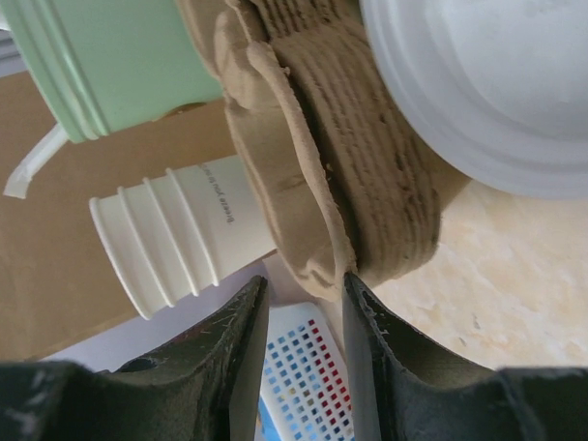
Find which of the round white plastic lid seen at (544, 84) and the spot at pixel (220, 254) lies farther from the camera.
The spot at pixel (220, 254).
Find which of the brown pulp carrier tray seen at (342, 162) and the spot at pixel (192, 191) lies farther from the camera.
The spot at pixel (192, 191).
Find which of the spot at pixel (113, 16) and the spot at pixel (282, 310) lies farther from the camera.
The spot at pixel (282, 310).
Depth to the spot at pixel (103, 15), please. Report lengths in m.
0.225 m.
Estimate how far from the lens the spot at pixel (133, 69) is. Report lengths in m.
0.239 m.
